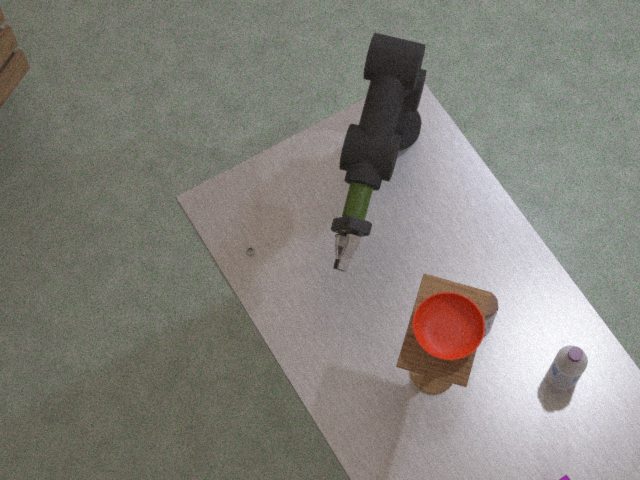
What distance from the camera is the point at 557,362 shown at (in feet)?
8.103

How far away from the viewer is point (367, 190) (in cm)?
239.8

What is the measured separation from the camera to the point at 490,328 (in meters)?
2.574

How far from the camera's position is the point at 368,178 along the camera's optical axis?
2385mm

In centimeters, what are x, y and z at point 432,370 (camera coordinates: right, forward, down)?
(21.8, 228.3, 25.2)

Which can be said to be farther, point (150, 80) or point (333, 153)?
point (150, 80)

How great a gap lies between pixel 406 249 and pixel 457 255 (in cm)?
11.6

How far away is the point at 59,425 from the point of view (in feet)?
10.543

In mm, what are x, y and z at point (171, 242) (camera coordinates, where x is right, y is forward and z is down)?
(-433, 3441, 7)

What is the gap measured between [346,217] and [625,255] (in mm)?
1342

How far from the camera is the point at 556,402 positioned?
2540 mm

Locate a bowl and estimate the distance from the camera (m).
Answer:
(448, 325), 2.317 m

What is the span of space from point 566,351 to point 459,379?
1.013 ft

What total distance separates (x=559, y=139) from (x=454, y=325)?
142.6 cm

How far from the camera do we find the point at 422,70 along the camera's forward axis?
2621 mm

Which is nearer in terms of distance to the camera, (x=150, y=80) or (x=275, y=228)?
(x=275, y=228)

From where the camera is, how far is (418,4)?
3789 mm

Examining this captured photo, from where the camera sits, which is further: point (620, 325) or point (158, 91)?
point (158, 91)
